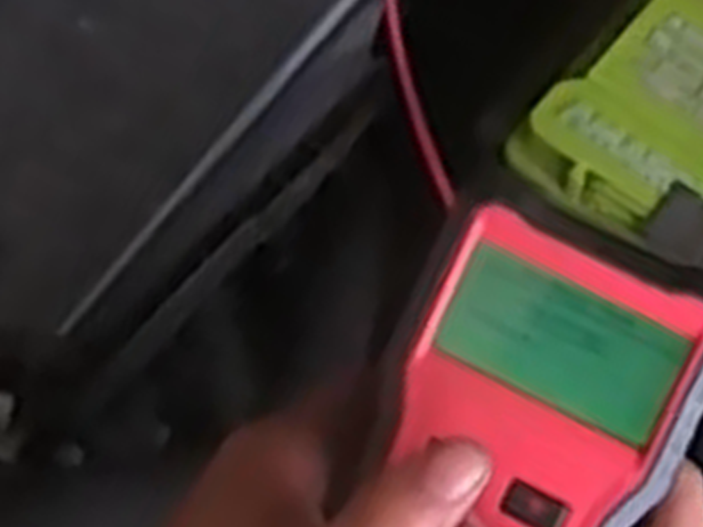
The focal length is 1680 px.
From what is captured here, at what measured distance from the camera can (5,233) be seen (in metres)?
0.536

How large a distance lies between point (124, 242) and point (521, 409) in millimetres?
158

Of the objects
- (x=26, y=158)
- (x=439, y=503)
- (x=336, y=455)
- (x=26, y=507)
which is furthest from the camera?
(x=26, y=507)

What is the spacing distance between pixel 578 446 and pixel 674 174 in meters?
0.136

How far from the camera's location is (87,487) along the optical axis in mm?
635

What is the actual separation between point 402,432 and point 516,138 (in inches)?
6.12

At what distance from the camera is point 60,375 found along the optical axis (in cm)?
55.3

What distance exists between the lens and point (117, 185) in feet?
1.765

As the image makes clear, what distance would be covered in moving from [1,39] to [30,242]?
67mm

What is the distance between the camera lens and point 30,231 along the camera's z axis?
53.7cm

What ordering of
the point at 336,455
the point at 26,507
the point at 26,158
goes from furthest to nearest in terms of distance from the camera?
the point at 26,507 → the point at 26,158 → the point at 336,455

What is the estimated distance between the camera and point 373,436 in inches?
17.74

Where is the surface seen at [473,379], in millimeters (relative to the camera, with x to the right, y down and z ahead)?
(32, 31, 443)

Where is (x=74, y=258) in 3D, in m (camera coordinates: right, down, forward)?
(-0.087, -0.002, 0.536)

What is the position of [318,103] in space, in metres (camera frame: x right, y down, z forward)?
(-0.012, -0.056, 0.590)

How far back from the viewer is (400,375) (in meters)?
0.445

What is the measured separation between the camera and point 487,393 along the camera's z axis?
1.451ft

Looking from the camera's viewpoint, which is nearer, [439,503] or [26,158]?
[439,503]

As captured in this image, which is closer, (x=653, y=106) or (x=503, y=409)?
(x=503, y=409)

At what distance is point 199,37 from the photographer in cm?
54.2

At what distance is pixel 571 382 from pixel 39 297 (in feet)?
0.605

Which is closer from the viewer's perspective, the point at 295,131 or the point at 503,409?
the point at 503,409

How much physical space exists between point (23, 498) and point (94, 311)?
0.112 metres
